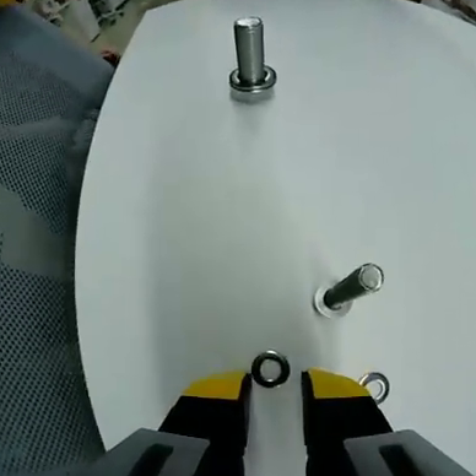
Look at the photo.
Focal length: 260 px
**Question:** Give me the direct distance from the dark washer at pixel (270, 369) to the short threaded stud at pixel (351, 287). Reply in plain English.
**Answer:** The segment joining the dark washer and the short threaded stud at pixel (351, 287) has a length of 6.8 cm.

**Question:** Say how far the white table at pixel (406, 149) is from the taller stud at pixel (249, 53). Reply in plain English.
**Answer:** From the white table to the taller stud at pixel (249, 53) it is 13.5 cm.

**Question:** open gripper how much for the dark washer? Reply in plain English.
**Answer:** The real-world width of the dark washer is close to 2.0 cm.

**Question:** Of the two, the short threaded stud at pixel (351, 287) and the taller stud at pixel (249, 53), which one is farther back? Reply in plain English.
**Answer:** Looking at the short threaded stud at pixel (351, 287) and the taller stud at pixel (249, 53), the one further back is the taller stud.

